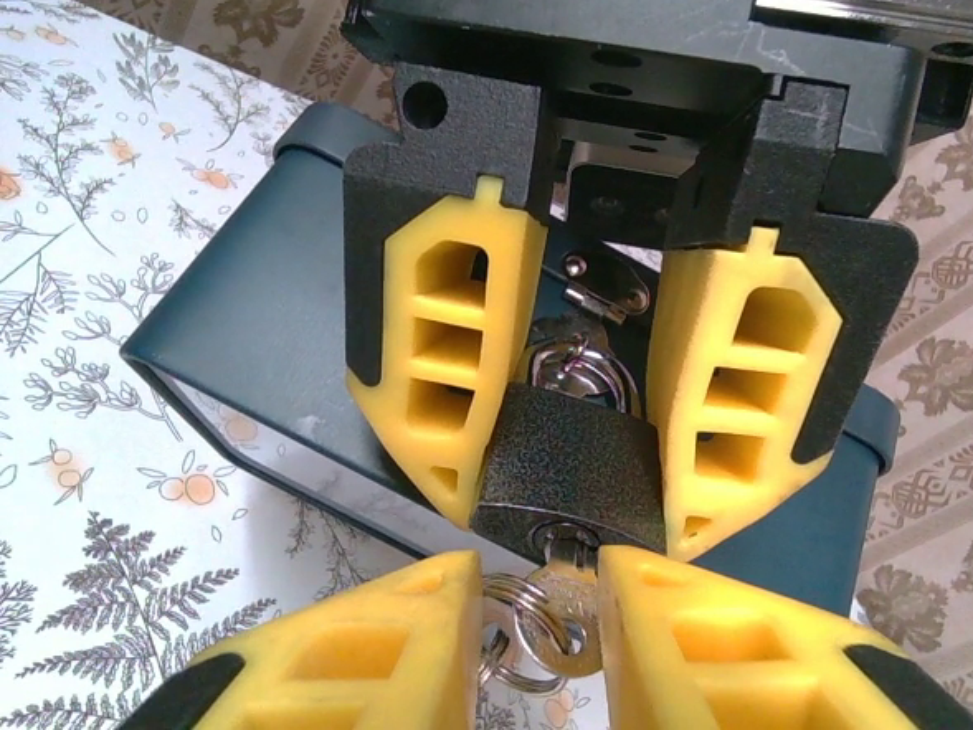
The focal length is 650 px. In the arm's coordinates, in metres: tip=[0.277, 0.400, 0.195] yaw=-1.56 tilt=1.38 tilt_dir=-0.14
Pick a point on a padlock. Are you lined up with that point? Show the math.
Padlock: at (570, 458)
Spot straight below the gripper: (508, 602)
Gap right in the picture ≈ 0.001 m
Gap up in the picture ≈ 0.018 m
Picture right, in the arm's axes = (cos(yaw), sin(yaw)) = (cos(-1.56), sin(-1.56)) = (0.011, -1.000)
Picture up, in the arm's axes = (-sin(yaw), cos(yaw)) = (1.000, 0.011)
Move = gap right * picture right + gap up * picture up = 0.001 * (0.011, -1.000) + 0.018 * (1.000, 0.011) = (0.018, -0.001) m
New position = tip + move = (0.277, 0.400) + (0.018, -0.001) = (0.295, 0.399) m
Length of the move = sqrt(0.018^2 + (-0.001)^2) = 0.018 m
Lined up (within 0.02 m)? 0.018 < 0.02, so yes
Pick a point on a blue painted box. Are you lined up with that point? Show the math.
Blue painted box: at (250, 317)
Spot straight below the gripper: (508, 602)
Gap right in the picture ≈ -0.050 m
Gap up in the picture ≈ 0.056 m
Picture right, in the arm's axes = (cos(yaw), sin(yaw)) = (cos(-1.56), sin(-1.56)) = (0.011, -1.000)
Picture up, in the arm's axes = (-sin(yaw), cos(yaw)) = (1.000, 0.011)
Move = gap right * picture right + gap up * picture up = -0.050 * (0.011, -1.000) + 0.056 * (1.000, 0.011) = (0.055, 0.051) m
New position = tip + move = (0.277, 0.400) + (0.055, 0.051) = (0.332, 0.451) m
Length of the move = sqrt(0.055^2 + 0.051^2) = 0.075 m
Lined up (within 0.02 m)? 0.075 >= 0.02, so no
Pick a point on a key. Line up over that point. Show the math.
Key: at (574, 597)
Spot straight below the gripper: (508, 602)
Gap right in the picture ≈ 0.009 m
Gap up in the picture ≈ 0.001 m
Picture right, in the arm's axes = (cos(yaw), sin(yaw)) = (cos(-1.56), sin(-1.56)) = (0.011, -1.000)
Picture up, in the arm's axes = (-sin(yaw), cos(yaw)) = (1.000, 0.011)
Move = gap right * picture right + gap up * picture up = 0.009 * (0.011, -1.000) + 0.001 * (1.000, 0.011) = (0.001, -0.009) m
New position = tip + move = (0.277, 0.400) + (0.001, -0.009) = (0.278, 0.391) m
Length of the move = sqrt(0.001^2 + (-0.009)^2) = 0.009 m
Lined up to begin with (within 0.02 m)? 0.009 < 0.02, so yes
